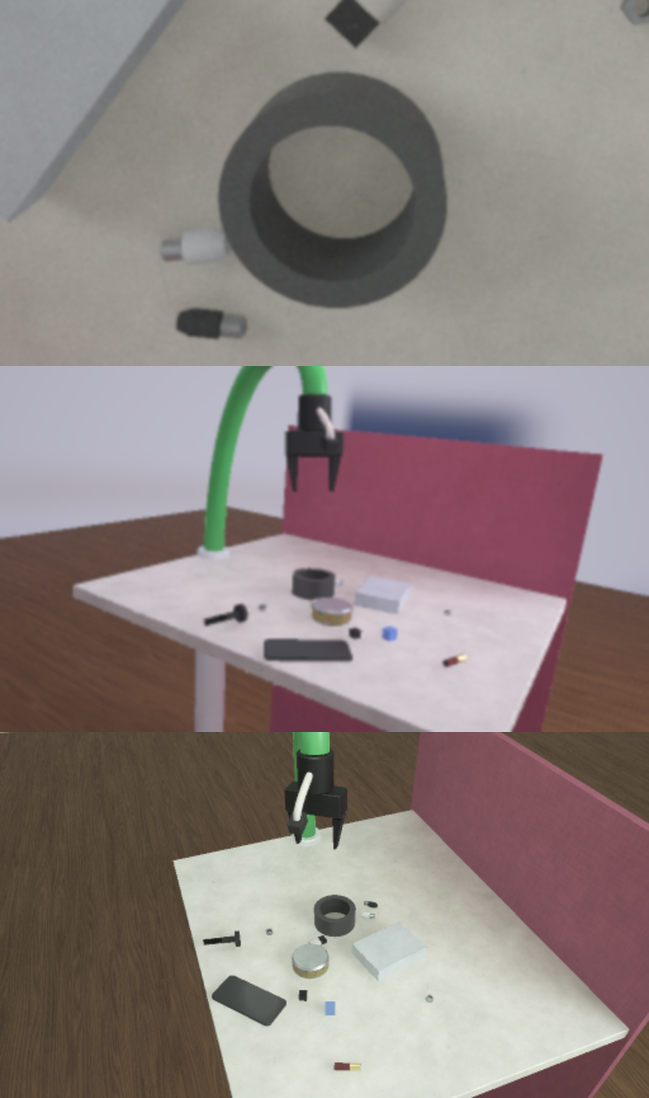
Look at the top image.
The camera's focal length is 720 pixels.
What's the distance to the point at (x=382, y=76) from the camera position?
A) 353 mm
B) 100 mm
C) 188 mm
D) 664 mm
A)
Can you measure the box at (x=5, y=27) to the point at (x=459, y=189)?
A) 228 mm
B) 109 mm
A)
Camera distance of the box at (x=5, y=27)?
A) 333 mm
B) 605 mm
A)
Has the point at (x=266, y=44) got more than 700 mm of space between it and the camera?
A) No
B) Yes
A)
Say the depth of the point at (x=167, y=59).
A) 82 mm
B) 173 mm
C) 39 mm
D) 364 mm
D)
